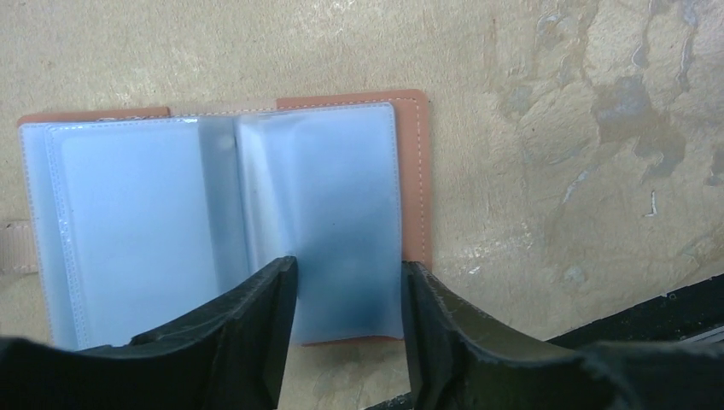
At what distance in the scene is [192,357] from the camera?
6.0cm

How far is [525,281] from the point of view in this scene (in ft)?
0.53

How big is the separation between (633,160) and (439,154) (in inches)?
3.31

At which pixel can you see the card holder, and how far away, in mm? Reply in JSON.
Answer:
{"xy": [416, 179], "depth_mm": 155}

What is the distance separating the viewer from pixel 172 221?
0.450 feet

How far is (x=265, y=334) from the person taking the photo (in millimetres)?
102

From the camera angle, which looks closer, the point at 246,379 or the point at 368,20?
the point at 246,379

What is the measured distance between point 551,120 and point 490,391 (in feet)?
0.45

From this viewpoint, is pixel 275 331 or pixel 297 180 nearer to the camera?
pixel 275 331

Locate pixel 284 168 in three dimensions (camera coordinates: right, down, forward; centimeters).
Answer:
(-3.1, -1.4, 14.0)

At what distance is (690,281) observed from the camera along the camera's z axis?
0.16 metres

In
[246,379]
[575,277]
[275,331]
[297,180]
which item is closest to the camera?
[246,379]

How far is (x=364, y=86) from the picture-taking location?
15.1cm

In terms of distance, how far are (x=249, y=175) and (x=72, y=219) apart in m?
0.07

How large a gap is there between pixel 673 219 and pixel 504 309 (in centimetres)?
8.4

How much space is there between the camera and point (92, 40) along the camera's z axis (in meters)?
0.15

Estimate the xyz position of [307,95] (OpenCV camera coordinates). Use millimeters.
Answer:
(-24, -46, 150)

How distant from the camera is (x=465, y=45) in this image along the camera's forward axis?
0.15m
